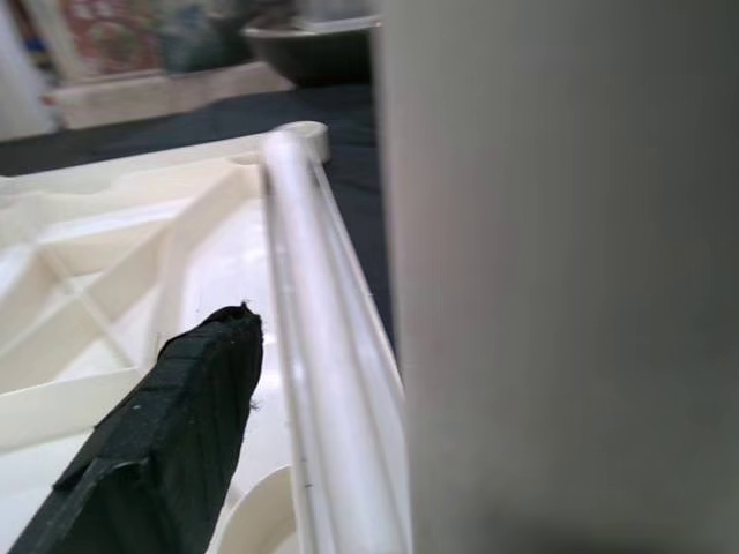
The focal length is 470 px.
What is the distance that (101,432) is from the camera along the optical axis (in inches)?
2.51

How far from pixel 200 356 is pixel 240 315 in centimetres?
2.7

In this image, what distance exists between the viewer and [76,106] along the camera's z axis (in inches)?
35.31

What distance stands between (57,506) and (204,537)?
0.021m

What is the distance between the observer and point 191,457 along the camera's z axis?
6.7 centimetres

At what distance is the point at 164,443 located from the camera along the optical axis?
0.062 metres

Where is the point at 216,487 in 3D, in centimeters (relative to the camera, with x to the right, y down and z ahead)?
(-2.4, 3.4, 7.2)

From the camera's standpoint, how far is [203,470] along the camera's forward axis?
0.070 metres

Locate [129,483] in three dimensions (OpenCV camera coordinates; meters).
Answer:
(-0.030, 0.027, 0.059)

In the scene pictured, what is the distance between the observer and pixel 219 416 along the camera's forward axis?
0.251 ft

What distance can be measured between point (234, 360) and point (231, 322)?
0.040ft

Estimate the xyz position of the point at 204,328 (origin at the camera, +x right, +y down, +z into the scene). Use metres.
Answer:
(-0.033, 0.011, 0.095)

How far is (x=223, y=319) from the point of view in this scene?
0.331 feet

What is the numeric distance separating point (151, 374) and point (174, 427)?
0.014 m

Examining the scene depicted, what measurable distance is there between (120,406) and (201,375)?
12 millimetres

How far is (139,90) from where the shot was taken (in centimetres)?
90.0

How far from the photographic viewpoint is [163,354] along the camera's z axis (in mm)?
82
